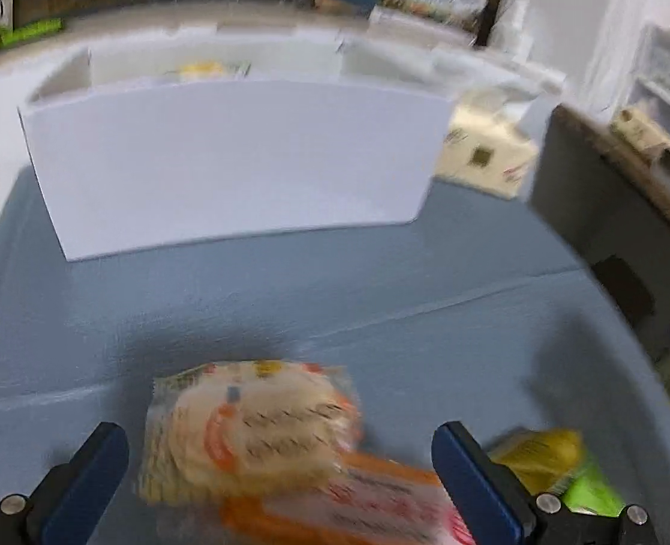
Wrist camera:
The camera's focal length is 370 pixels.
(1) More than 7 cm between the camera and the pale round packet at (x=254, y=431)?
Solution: Yep.
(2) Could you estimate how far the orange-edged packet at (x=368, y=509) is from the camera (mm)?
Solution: About 120 mm.
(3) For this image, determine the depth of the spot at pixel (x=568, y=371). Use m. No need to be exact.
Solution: About 0.23 m.
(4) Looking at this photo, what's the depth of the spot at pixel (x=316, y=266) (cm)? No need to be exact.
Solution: About 25 cm.
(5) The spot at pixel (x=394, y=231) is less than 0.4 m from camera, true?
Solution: Yep.
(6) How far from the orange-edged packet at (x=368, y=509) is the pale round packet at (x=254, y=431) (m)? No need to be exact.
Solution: About 0.05 m.
